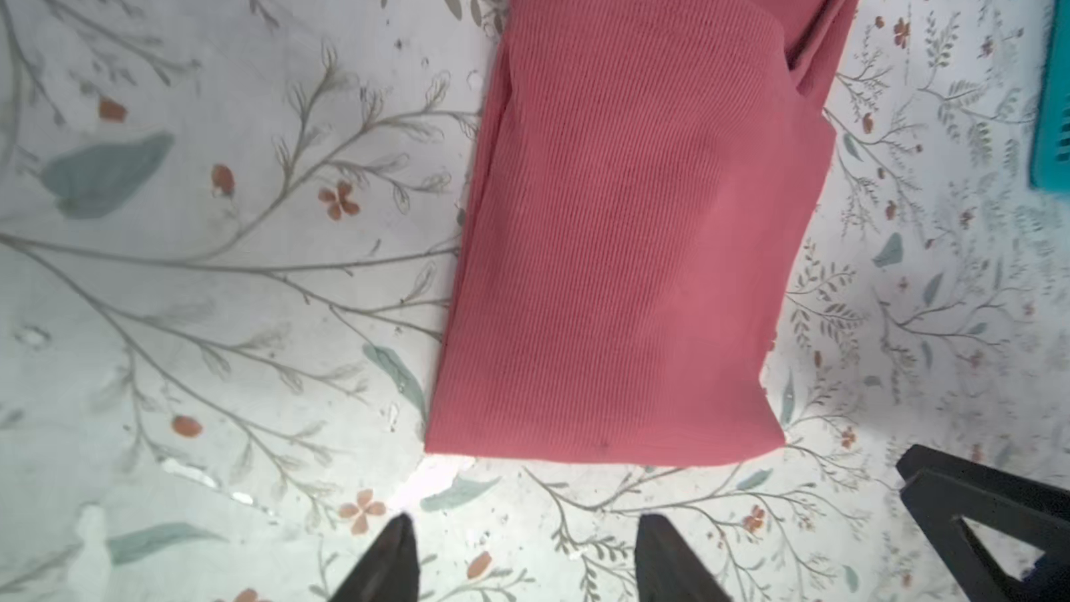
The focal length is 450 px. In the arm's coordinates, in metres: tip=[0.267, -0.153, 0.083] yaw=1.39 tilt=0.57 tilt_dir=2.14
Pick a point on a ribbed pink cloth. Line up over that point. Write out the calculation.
Ribbed pink cloth: at (657, 136)
Spot straight below the gripper: (442, 418)
Offset right in the image ≈ 0.081 m
Offset up in the image ≈ 0.096 m
Image right, in the arm's axes = (cos(yaw), sin(yaw)) = (cos(1.39), sin(1.39)) = (0.180, 0.984)
Image up, in the arm's axes = (-sin(yaw), cos(yaw)) = (-0.984, 0.180)
Move = offset right × image right + offset up × image up = 0.081 × (0.180, 0.984) + 0.096 × (-0.984, 0.180) = (-0.080, 0.097) m
Target = tip + move = (0.267, -0.153) + (-0.080, 0.097) = (0.187, -0.056) m
Length of the move = √((-0.080)² + 0.097²) = 0.126 m
Already lined up (within 0.02 m)? 0.126 ≥ 0.02, so no
